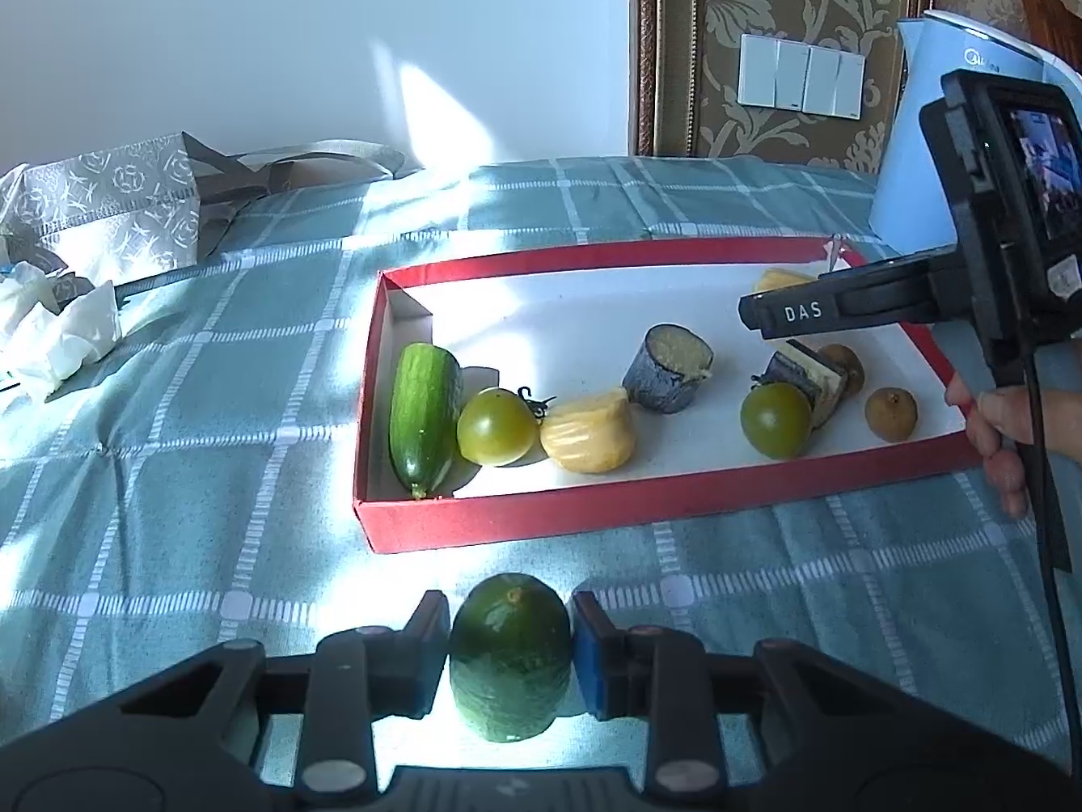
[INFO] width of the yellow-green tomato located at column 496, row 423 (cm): 3.5
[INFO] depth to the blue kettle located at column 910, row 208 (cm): 40.6
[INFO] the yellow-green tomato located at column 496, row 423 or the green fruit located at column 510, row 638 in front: green fruit
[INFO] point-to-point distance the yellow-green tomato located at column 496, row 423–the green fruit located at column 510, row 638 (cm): 13.6
